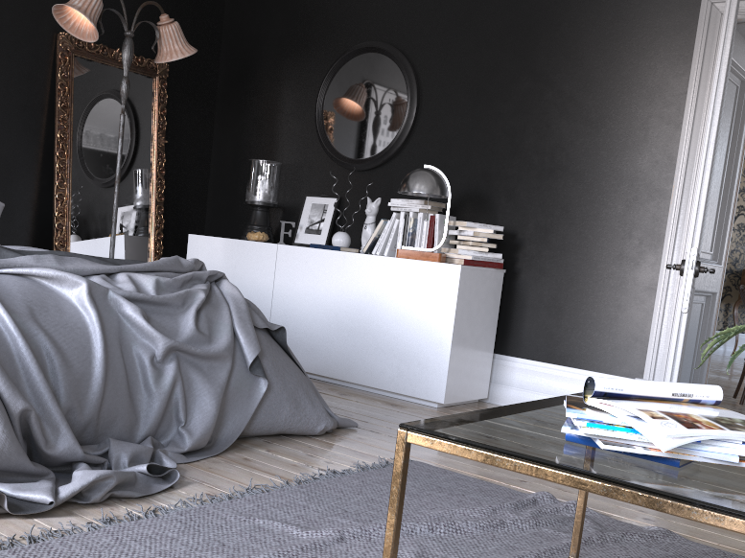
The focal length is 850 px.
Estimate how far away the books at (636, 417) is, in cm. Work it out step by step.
Endpoints: (568, 407), (744, 418)
Physical size ≈ 36.5 cm
Size in pixels = √((744 − 568)² + (418 − 407)²) = 176 px
Depth = focal length × physical size ÷ size in pixels = 850 × 36.5 ÷ 176 = 176.3 cm
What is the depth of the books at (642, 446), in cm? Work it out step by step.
Endpoints: (565, 420), (744, 458)
Physical size ≈ 40.1 cm
Size in pixels = √((744 − 565)² + (458 − 420)²) = 183 px
Depth = focal length × physical size ÷ size in pixels = 850 × 40.1 ÷ 183 = 186.3 cm
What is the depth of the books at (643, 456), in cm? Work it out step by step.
Endpoints: (564, 436), (685, 464)
Physical size ≈ 25.7 cm
Size in pixels = √((685 − 564)² + (464 − 436)²) = 124 px
Depth = focal length × physical size ÷ size in pixels = 850 × 25.7 ÷ 124 = 176.2 cm
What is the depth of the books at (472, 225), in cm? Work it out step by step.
Endpoints: (448, 223), (503, 229)
Physical size ≈ 35.1 cm
Size in pixels = √((503 − 448)² + (229 − 223)²) = 55 px
Depth = focal length × physical size ÷ size in pixels = 850 × 35.1 ÷ 55 = 542.5 cm
